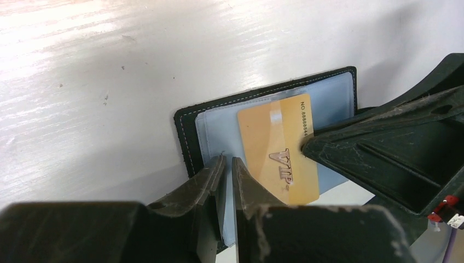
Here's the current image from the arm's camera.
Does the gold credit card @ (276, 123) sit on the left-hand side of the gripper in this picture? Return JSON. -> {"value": false}
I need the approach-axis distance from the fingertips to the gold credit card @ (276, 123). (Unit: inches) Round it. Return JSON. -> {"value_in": 1}
